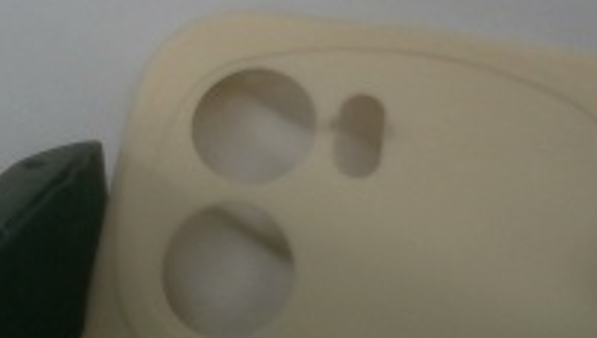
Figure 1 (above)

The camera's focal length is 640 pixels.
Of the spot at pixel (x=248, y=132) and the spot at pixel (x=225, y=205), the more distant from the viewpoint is the spot at pixel (x=248, y=132).
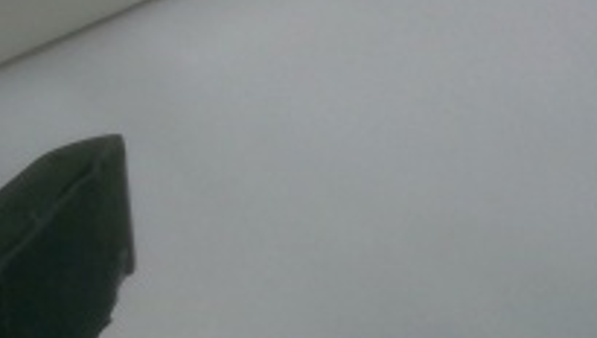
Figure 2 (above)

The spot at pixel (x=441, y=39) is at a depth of 335 millimeters.
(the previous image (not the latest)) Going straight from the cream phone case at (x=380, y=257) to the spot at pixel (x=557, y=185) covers 25 millimeters.
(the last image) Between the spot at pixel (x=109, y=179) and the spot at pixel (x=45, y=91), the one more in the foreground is the spot at pixel (x=109, y=179).
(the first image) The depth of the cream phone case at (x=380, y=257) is 79 millimeters.
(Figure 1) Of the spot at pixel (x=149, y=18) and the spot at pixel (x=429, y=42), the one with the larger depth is the spot at pixel (x=149, y=18).
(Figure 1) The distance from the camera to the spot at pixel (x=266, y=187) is 81 millimeters.
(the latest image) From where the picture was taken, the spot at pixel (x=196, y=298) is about 233 millimeters away.
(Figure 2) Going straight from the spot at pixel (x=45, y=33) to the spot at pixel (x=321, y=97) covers 171 millimeters.
